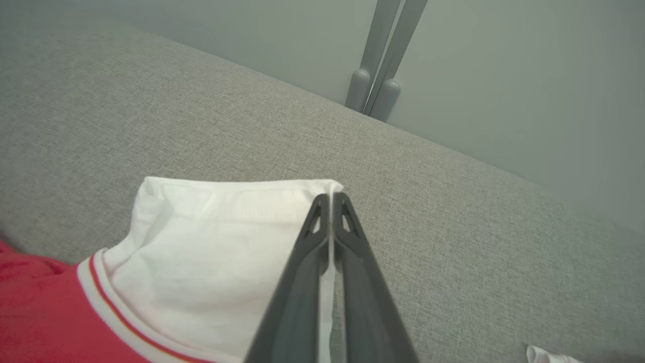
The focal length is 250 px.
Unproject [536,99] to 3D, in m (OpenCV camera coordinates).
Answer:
(0.379, -0.141, 0.423)

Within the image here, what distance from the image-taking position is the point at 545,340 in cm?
17.1

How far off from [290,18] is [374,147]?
37.8 centimetres

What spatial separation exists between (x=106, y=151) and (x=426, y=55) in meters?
0.483

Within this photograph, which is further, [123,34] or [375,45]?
[375,45]

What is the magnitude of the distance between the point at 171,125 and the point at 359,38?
385 mm

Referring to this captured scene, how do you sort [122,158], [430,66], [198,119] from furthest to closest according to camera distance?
[430,66]
[198,119]
[122,158]

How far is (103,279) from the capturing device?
0.424 ft

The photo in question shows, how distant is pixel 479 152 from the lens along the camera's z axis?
1.819ft

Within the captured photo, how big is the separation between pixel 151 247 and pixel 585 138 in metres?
0.665

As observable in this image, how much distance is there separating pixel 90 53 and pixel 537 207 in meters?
0.495

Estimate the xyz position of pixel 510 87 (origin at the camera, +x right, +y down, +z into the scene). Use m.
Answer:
(0.334, -0.162, 0.428)

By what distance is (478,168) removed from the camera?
262 mm

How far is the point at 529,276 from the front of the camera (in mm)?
198

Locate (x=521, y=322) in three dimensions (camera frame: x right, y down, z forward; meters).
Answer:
(0.148, 0.106, 0.176)

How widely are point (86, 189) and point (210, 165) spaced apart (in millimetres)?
88

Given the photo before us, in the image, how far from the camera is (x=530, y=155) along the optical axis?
50.8 centimetres

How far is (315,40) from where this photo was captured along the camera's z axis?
19.44 inches

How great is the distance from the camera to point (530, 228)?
0.744 ft

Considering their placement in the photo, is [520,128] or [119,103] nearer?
[119,103]

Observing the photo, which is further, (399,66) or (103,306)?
(399,66)

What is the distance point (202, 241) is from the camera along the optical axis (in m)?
0.139

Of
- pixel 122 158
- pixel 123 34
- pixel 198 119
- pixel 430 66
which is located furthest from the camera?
pixel 430 66
